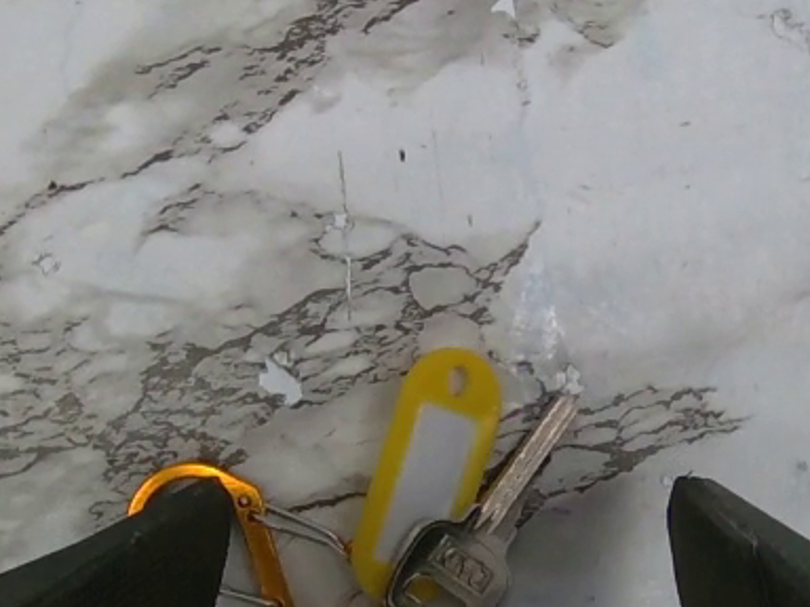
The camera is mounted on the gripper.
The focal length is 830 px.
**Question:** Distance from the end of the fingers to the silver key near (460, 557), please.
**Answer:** 1.4 centimeters

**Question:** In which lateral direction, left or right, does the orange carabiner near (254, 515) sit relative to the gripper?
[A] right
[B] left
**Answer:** B

